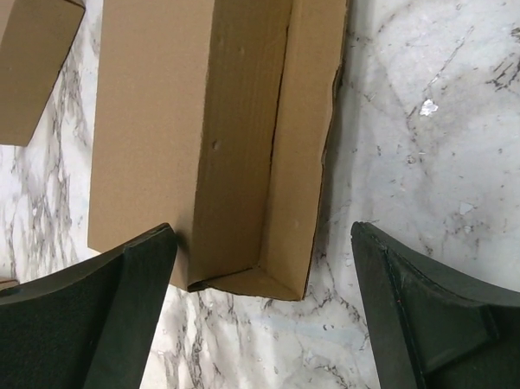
> Along the approach vector, what's the offset from the TCP to the cardboard at (x=220, y=66) (meters)? Just the number.
0.053
> In this wrist-cam shot, is the cardboard at (x=220, y=66) right of the fingers?
no
